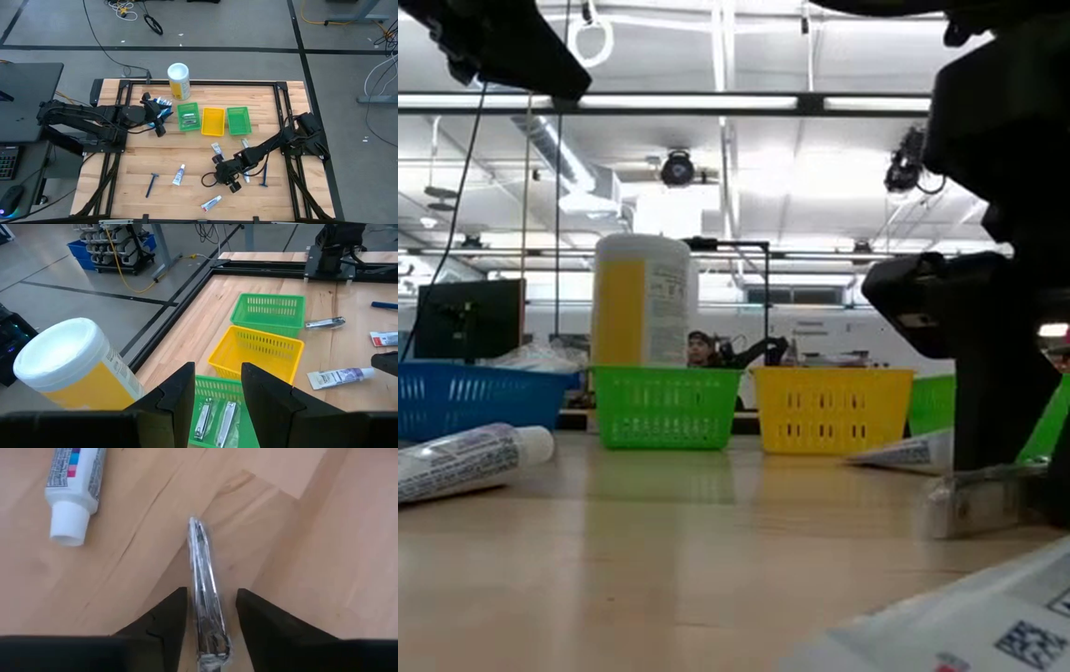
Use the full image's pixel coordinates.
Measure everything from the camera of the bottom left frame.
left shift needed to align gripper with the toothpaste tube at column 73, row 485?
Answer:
Yes
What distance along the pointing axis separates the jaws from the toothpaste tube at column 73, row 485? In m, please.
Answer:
0.006 metres
